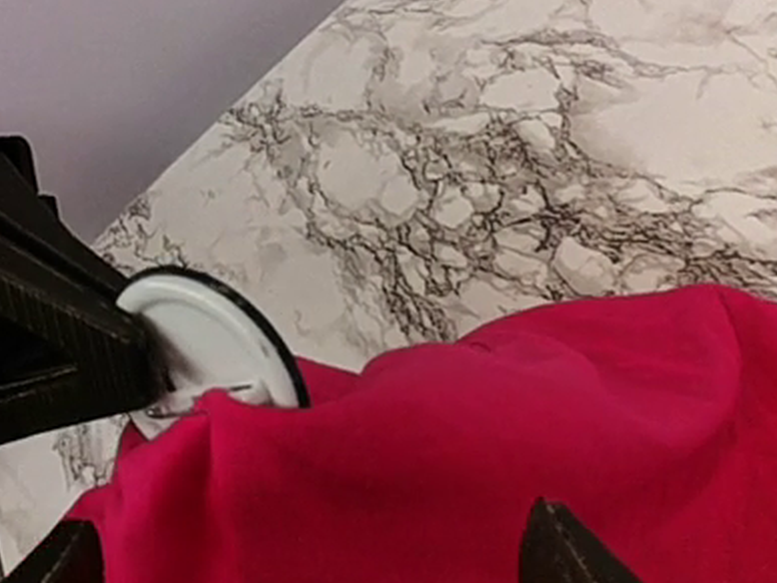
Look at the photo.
Should the end effector go left or right so it's aligned with the red cloth @ (757, 457)? Answer: Right
Depth to the red cloth @ (757, 457), please. Roughly is fine. Answer: 8 inches
